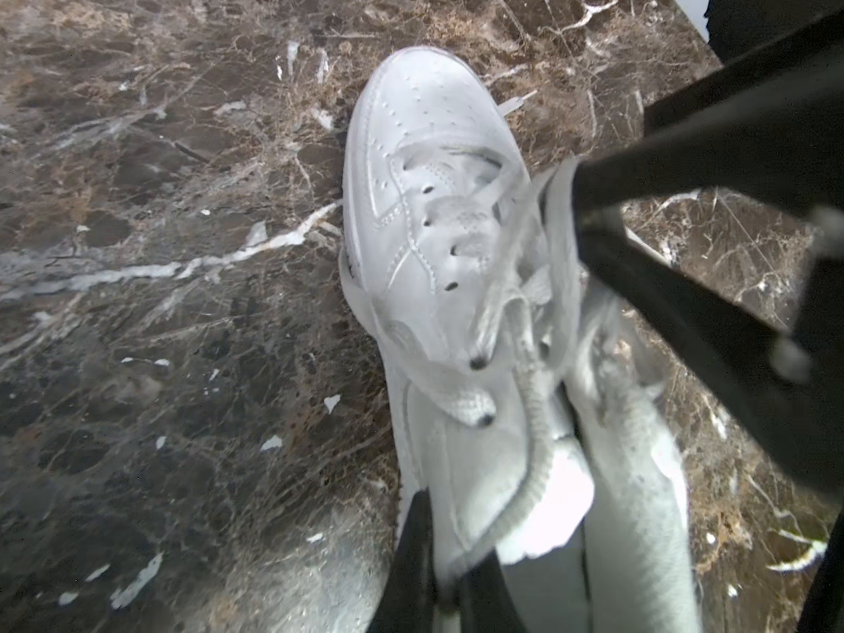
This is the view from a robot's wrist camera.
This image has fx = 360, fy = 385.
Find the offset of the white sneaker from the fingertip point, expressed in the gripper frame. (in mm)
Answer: Right by 3 millimetres; up by 44 millimetres; forward by 35 millimetres
